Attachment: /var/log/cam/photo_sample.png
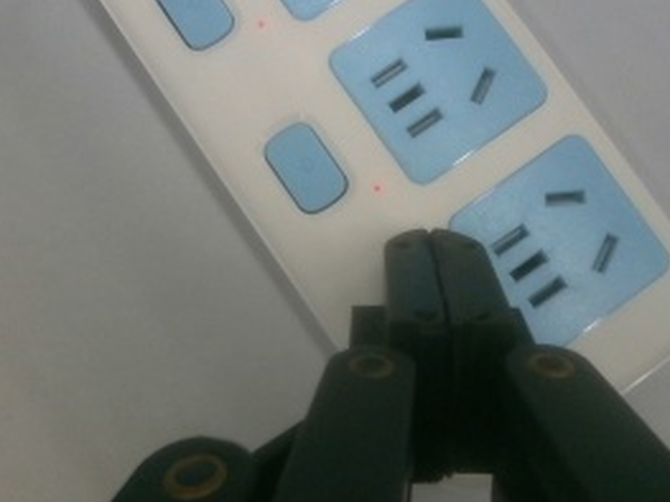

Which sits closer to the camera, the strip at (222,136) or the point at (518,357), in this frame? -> the point at (518,357)
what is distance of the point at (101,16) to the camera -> about 15.0 centimeters
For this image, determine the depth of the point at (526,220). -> about 11.0 centimeters
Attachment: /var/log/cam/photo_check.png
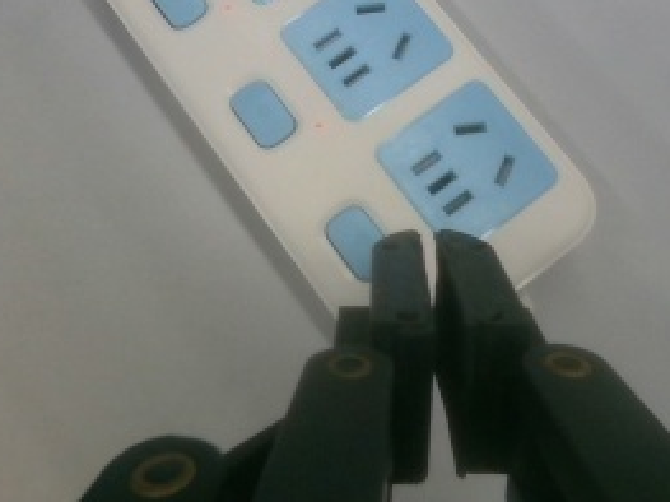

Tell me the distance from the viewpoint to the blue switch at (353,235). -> about 13.6 centimeters
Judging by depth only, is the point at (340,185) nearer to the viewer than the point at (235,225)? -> yes
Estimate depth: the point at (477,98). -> about 13.9 centimeters
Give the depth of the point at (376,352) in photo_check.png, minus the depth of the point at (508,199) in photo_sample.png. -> -3.8 centimeters
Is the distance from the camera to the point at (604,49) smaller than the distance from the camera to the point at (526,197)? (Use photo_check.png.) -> no
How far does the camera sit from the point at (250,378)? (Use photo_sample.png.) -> about 14.2 centimeters
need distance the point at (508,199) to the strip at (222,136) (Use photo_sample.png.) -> about 6.0 centimeters
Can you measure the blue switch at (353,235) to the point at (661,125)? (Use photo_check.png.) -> about 10.5 centimeters
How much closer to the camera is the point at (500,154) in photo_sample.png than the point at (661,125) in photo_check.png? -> 5.1 centimeters
